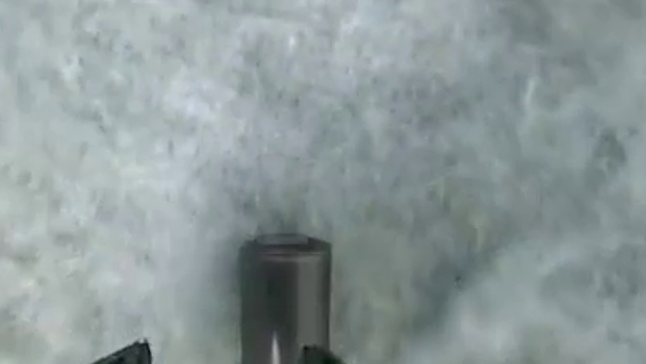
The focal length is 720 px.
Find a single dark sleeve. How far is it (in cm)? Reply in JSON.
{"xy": [283, 310], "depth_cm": 14.3}
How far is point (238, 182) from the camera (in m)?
0.147
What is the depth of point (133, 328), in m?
0.154
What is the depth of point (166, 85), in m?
0.141
